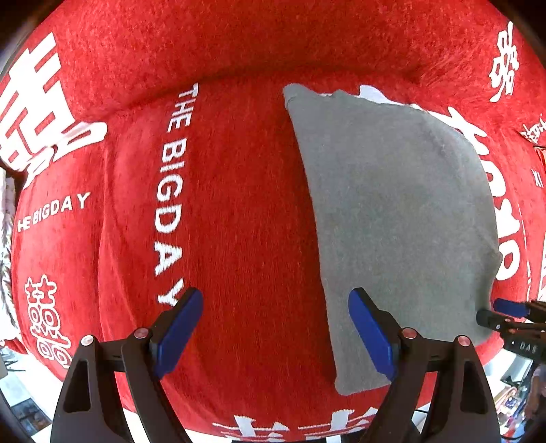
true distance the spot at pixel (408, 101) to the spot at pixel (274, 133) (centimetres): 23.6
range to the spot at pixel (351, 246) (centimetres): 15.2
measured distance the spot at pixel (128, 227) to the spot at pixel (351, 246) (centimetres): 24.7
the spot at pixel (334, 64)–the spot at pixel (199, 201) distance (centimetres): 26.1
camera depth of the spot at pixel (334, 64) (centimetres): 21.4
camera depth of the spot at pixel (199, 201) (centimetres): 21.3
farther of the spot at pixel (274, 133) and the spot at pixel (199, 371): spot at pixel (274, 133)
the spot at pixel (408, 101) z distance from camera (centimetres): 23.6
